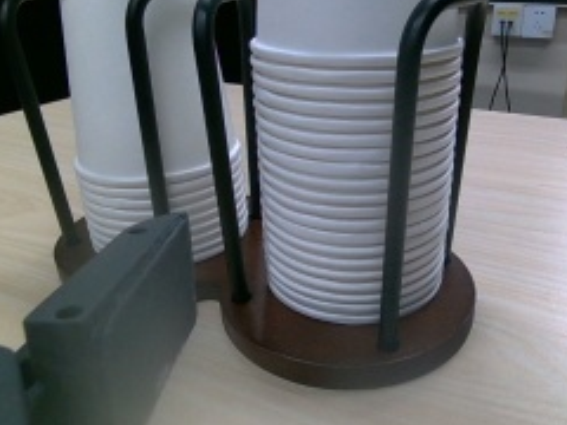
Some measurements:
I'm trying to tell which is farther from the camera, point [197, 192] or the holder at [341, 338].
point [197, 192]

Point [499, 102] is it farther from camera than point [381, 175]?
yes

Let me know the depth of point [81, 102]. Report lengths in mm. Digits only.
219

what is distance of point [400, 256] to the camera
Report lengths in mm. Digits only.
161

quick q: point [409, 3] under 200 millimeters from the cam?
yes

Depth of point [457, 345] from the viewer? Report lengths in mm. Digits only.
187

